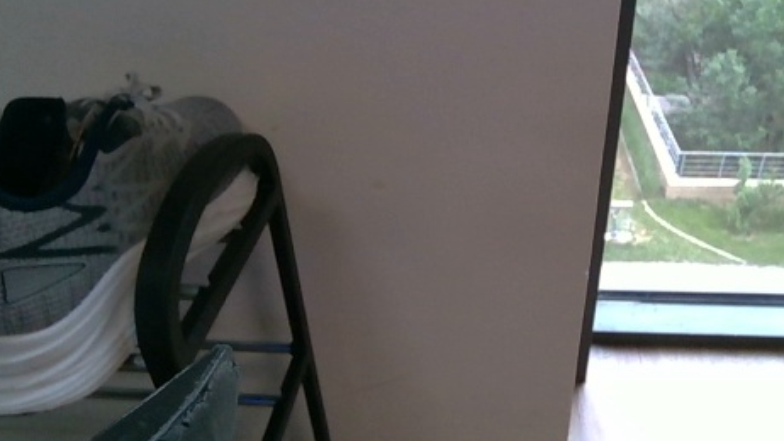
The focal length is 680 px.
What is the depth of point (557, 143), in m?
0.521
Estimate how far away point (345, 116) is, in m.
0.506
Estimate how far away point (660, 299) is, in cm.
110.2
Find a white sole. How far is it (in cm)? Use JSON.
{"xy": [34, 372], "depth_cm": 30.1}
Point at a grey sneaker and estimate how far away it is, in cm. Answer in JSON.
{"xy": [31, 236], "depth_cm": 29.6}
